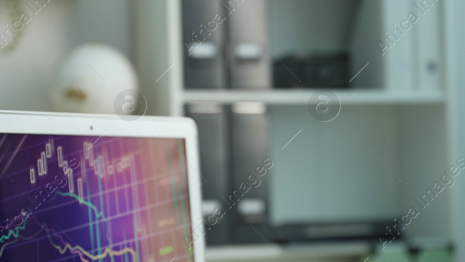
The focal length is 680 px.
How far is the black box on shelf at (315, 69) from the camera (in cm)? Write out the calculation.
Endpoints: (272, 72), (349, 69)
Physical span ≈ 23.9 cm
Span in pixels = √((349 − 272)² + (72 − 69)²) = 77 px
Distance from the camera = focal length × physical span / span in pixels = 680 × 23.9 / 77 = 211.1 cm
